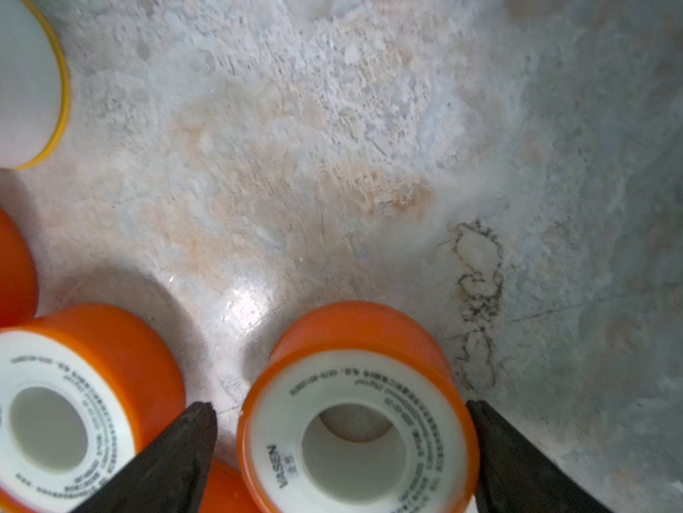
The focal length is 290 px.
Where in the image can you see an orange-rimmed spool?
(355, 447)

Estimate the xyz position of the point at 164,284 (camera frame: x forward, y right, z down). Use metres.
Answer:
(0.109, -0.068, 0.010)

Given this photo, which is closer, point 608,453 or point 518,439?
point 518,439

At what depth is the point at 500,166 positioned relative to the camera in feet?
0.306

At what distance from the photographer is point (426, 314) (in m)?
0.104

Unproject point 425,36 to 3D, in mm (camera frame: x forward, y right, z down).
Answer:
(88, 26, -62)

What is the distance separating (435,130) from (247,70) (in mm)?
64

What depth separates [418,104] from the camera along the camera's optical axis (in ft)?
0.300

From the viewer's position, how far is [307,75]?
9.2cm

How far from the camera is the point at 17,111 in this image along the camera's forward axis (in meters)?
0.088

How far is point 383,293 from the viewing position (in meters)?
0.103

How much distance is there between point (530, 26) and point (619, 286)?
82 millimetres

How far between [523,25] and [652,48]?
37 mm

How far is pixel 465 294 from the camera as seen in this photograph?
0.101 m

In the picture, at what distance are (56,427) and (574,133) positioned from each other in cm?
20.3

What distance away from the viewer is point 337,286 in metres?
0.104

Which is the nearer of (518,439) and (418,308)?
(518,439)
